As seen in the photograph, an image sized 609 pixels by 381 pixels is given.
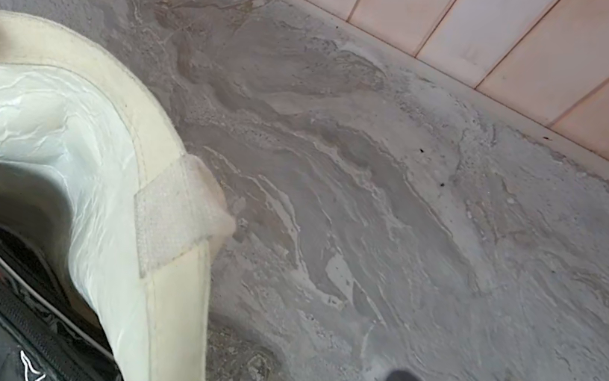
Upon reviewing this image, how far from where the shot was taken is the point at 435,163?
0.525 metres

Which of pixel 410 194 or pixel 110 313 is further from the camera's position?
pixel 410 194

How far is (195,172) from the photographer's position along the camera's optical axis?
0.701 feet

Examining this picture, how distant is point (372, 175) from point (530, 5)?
0.193 meters

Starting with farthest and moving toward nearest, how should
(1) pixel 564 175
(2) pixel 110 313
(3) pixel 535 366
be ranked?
(1) pixel 564 175 → (3) pixel 535 366 → (2) pixel 110 313

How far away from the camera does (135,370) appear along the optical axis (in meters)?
0.190

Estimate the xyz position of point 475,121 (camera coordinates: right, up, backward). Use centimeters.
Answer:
(15.1, 6.6, -55.2)

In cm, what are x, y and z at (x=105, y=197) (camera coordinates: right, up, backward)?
(-9.5, -0.4, -22.8)

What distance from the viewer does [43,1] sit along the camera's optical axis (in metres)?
0.493

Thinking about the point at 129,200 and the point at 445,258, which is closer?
the point at 129,200

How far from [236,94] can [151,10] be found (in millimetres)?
137

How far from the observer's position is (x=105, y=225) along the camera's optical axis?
0.223 metres

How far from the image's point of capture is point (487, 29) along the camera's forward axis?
0.543 meters

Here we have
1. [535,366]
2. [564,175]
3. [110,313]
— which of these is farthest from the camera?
[564,175]

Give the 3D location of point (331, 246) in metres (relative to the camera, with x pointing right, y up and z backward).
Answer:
(0.017, -0.043, -0.472)

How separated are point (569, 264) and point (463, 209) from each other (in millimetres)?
86

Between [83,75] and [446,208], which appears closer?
[83,75]

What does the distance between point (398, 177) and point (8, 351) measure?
1.233ft

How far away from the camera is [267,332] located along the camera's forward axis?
43.3cm

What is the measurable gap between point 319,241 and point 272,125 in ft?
0.364

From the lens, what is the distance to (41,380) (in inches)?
8.32

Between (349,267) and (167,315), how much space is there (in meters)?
0.291

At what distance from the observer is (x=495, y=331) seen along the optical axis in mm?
482
